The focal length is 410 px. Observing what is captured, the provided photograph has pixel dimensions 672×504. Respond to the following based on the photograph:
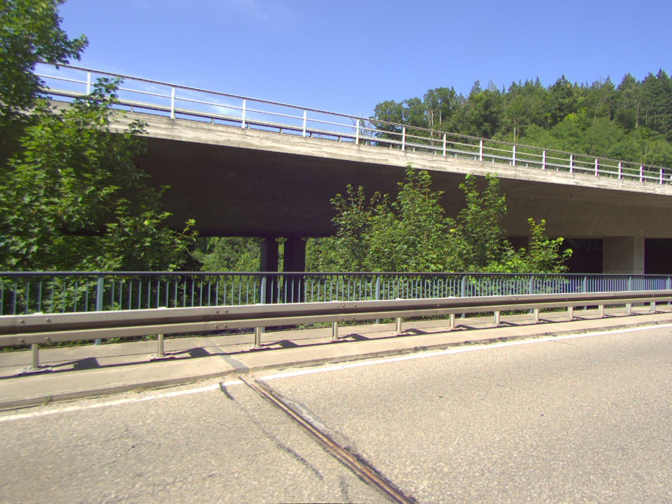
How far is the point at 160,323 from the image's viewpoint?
192 inches

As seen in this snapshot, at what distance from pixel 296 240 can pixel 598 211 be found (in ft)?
88.8

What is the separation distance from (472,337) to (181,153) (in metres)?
12.9

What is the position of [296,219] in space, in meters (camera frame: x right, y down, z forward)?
(-1.99, -1.54, 20.56)

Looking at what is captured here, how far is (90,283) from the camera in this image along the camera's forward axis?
560 centimetres

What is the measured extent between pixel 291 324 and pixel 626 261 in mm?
37968

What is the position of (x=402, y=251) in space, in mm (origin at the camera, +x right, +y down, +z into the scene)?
(1697, -4, 10639)

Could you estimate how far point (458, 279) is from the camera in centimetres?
1111

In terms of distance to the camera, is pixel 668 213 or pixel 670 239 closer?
pixel 668 213

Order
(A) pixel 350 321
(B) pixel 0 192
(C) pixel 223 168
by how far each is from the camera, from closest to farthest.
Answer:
(B) pixel 0 192 → (A) pixel 350 321 → (C) pixel 223 168

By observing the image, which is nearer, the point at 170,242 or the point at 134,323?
the point at 134,323

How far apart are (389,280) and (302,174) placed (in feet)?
35.0

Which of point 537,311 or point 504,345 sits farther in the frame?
point 537,311

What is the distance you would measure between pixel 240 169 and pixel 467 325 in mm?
12962

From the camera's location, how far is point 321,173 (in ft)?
65.7

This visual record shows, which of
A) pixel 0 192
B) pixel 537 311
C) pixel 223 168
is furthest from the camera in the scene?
pixel 223 168

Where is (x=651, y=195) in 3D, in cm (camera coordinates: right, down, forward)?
(2268, -393, 3068)

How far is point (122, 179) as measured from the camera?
8.18 metres

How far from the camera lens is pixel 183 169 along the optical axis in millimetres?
16901

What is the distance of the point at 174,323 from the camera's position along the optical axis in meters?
4.99

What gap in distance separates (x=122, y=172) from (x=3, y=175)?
190 cm

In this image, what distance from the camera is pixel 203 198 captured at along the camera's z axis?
702 inches

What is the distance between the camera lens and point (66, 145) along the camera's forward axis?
700 centimetres
